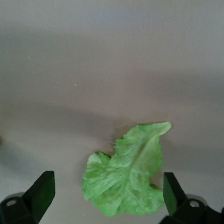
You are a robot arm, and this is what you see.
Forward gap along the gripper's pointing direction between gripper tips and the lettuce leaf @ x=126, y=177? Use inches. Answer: That'd be 3.2 in.
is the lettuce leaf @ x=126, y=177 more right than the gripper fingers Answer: yes
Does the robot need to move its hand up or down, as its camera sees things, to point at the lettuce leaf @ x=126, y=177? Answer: In the picture, down.
